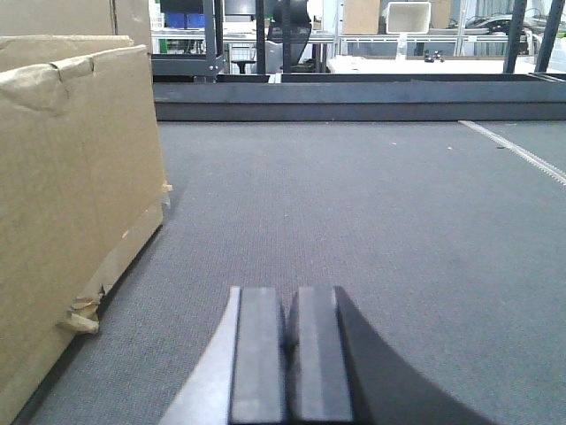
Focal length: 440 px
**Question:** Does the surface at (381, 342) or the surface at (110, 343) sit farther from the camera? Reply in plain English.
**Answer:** Of the surface at (381, 342) and the surface at (110, 343), the camera is farther from the surface at (110, 343).

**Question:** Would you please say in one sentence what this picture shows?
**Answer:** A gripper's dark fingers point out over a wide dark grey surface, with a brown cardboard object at the left and a cluttered background beyond the far edge.

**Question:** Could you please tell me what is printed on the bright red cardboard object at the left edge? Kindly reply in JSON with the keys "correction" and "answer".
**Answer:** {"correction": "The cardboard object at the left edge is plain brown, not bright red.", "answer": "No printing is visible on the part of it in view."}

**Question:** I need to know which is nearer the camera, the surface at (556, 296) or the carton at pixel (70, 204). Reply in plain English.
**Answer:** Between the surface at (556, 296) and the carton at pixel (70, 204), the lens is nearest to the carton at pixel (70, 204).

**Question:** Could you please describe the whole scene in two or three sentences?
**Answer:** The view looks across a mostly empty dark grey surface, with the gripper's fingers at the bottom centre and part of a brown cardboard object along the left side. A light strip runs along the right side of the surface, and a dark raised edge crosses the far end. Beyond that edge is a background with assorted items, including some that look like equipment and furniture.

